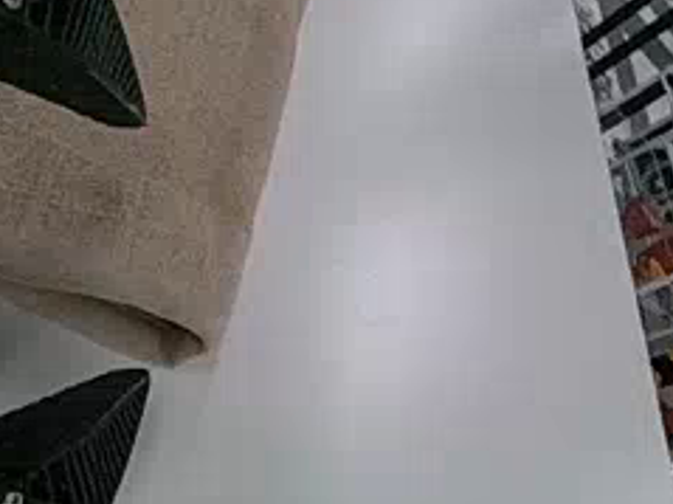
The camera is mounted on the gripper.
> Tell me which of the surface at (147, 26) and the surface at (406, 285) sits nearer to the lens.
The surface at (147, 26).
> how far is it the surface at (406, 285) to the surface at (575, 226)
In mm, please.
250 mm.
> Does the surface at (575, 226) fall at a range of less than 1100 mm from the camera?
Yes.
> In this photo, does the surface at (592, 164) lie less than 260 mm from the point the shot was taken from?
No.
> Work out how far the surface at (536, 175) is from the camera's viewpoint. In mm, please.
515 mm.
